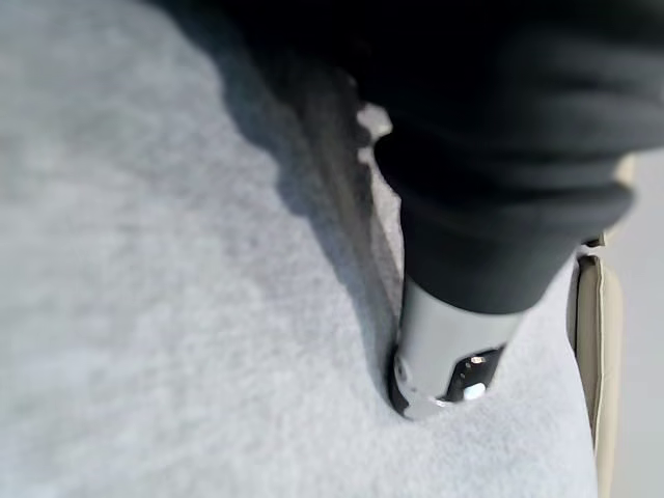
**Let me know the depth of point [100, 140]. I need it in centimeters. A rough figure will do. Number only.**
8

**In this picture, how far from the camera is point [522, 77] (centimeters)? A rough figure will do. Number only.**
7

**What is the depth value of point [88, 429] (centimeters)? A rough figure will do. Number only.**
7

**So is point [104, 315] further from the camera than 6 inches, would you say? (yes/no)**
no

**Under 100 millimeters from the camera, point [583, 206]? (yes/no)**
yes

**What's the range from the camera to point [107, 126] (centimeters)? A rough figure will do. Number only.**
8

